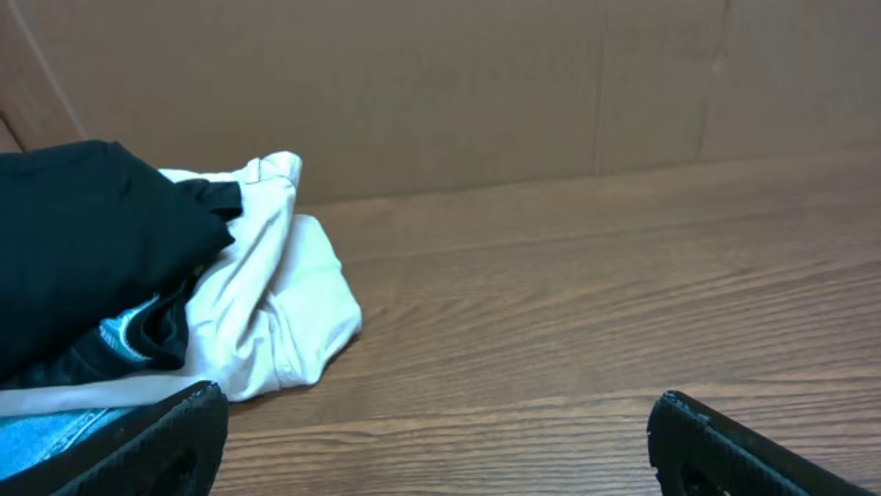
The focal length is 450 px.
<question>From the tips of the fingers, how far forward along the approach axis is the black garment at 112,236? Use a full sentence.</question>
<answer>In the gripper's forward direction, the gap from the tips to the black garment at 112,236 measures 20.3 cm.</answer>
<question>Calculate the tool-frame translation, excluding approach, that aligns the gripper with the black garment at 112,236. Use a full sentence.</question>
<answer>Aligning the claw with the black garment at 112,236 in the gripper's frame takes 22.5 cm left and 5.3 cm down.</answer>
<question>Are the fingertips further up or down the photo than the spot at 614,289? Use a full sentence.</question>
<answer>The fingertips are further down in the photo.</answer>
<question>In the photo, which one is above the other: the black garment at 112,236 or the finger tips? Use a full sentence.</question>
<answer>In the photo, the black garment at 112,236 is above the finger tips.</answer>
